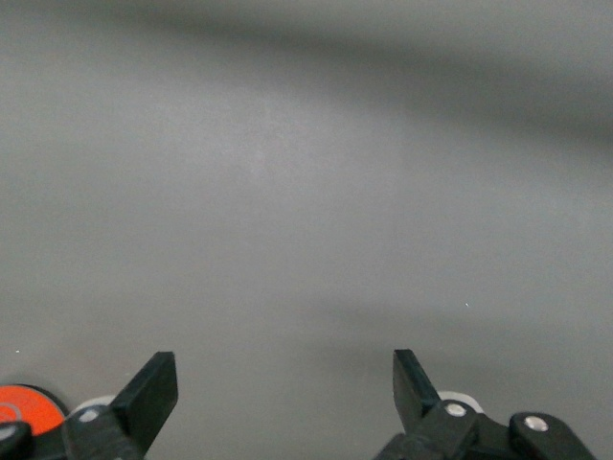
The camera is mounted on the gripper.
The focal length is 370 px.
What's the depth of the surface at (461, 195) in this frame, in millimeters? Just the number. 559
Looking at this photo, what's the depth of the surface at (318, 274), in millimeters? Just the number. 575
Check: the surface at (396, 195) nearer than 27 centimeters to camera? no
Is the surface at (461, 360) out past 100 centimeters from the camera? no
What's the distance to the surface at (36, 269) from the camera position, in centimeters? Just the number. 59.3
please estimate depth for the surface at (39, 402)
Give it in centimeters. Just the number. 58.4
